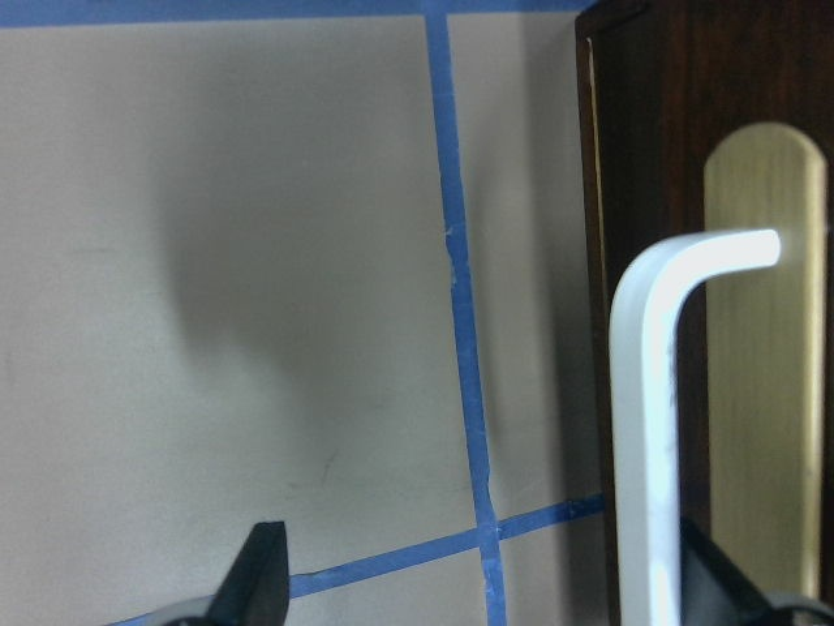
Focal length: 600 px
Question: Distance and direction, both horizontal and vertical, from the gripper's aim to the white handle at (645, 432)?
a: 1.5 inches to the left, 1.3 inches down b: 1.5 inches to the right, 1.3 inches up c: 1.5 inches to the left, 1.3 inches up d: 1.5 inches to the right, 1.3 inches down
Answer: b: 1.5 inches to the right, 1.3 inches up

